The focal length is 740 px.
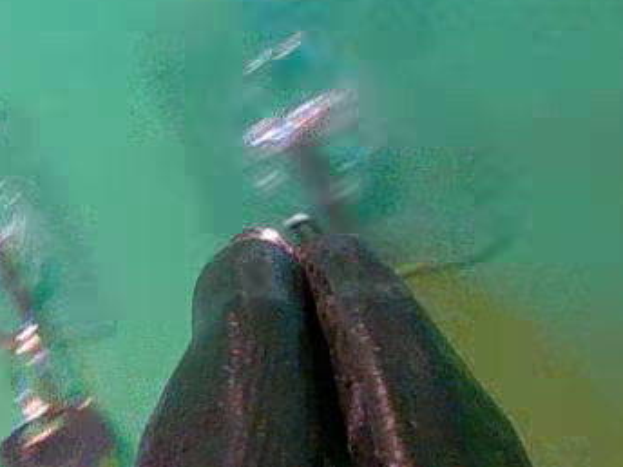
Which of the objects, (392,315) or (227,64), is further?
(227,64)

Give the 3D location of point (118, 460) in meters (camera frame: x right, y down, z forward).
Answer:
(-0.047, 0.056, 0.176)

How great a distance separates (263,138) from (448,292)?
3.9 cm

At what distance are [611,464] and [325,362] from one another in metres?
0.057

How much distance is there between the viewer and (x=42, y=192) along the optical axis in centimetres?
15.8

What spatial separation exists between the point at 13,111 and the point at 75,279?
0.130 ft

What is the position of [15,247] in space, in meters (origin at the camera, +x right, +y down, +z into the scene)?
(-0.071, 0.003, 0.169)

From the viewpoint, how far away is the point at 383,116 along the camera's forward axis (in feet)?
0.367

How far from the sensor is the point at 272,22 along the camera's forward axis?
0.378 feet

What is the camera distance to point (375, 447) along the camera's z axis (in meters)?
0.065

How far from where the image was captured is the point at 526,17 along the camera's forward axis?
98 mm

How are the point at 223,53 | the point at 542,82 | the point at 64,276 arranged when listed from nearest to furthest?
the point at 542,82 < the point at 223,53 < the point at 64,276

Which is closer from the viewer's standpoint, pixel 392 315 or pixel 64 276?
pixel 392 315

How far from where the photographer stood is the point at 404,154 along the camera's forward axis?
4.42 inches

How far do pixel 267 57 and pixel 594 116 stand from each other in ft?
0.163

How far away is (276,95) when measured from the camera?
119mm

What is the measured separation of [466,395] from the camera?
2.82 inches

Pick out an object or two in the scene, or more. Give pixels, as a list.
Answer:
- thin metal key ring [285,227]
